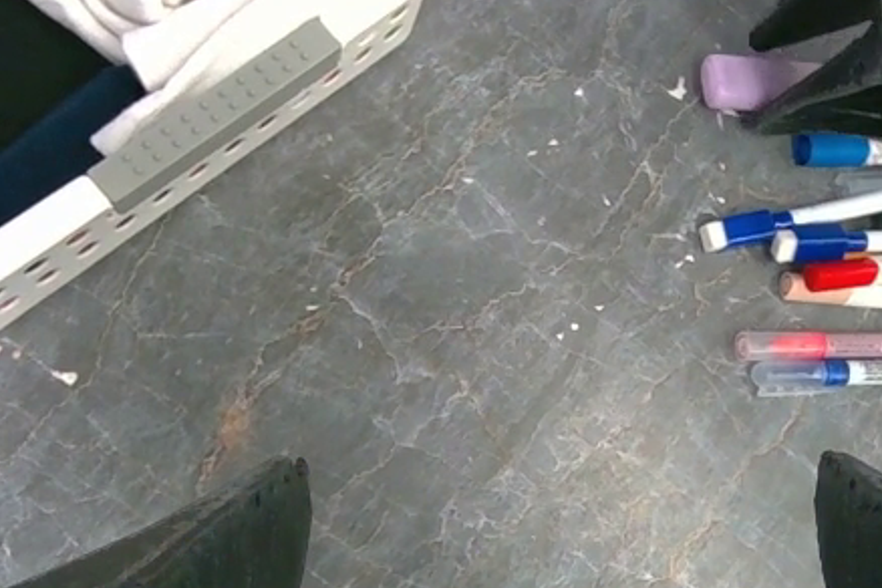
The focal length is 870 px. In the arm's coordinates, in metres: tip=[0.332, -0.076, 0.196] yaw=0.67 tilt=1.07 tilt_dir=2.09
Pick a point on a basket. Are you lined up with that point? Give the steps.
Basket: at (220, 123)
Spot straight below the gripper: (433, 491)
Error right in the picture ≈ -0.071 m
Error up in the picture ≈ 0.100 m
Picture right, in the arm's axes = (cos(yaw), sin(yaw)) = (cos(0.67), sin(0.67)) = (0.784, 0.621)
Picture up, in the arm's axes = (-sin(yaw), cos(yaw)) = (-0.621, 0.784)
Move = error right · picture right + error up · picture up = -0.071 · (0.784, 0.621) + 0.100 · (-0.621, 0.784) = (-0.118, 0.034) m
Target = tip + move = (0.332, -0.076) + (-0.118, 0.034) = (0.214, -0.042) m
Length of the move = √((-0.118)² + 0.034²) = 0.123 m
Lined up (within 0.02 m)? 0.123 ≥ 0.02, so no
